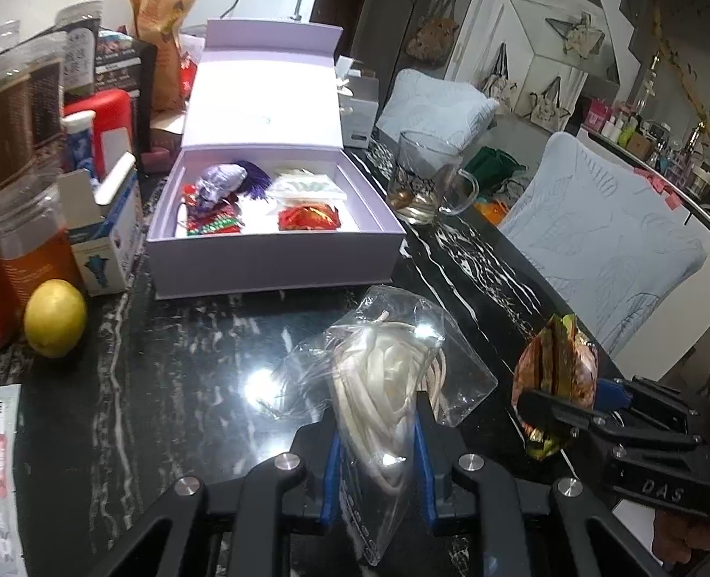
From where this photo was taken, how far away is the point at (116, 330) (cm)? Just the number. 21.3
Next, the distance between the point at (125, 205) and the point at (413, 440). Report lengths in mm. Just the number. 302
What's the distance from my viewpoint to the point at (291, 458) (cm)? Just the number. 7.7
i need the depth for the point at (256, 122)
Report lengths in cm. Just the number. 40.1
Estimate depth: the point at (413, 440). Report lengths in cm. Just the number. 9.5
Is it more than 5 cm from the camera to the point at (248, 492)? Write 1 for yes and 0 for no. 1
